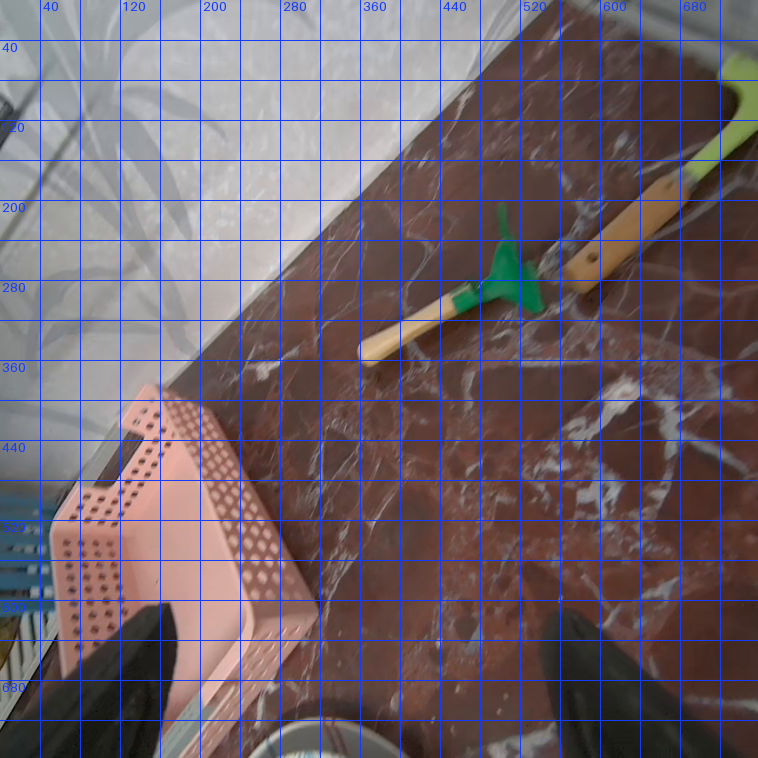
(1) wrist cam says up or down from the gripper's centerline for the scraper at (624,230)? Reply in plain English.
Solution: Shift up.
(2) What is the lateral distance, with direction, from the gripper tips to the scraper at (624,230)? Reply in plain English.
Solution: Probably 6.5 in to the right.
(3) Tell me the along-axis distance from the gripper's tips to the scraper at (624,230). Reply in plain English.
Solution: Looks like 8.9 in.
